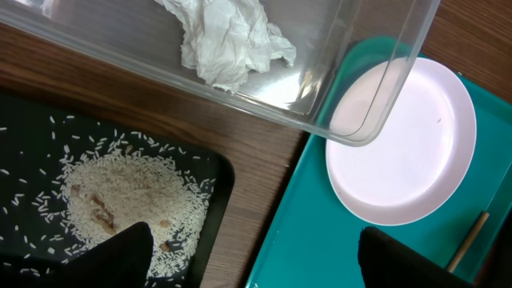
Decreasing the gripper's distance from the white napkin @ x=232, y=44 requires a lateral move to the left.
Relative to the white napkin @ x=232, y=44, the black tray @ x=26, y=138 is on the left in the image.
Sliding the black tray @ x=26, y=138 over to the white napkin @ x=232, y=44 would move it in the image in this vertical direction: up.
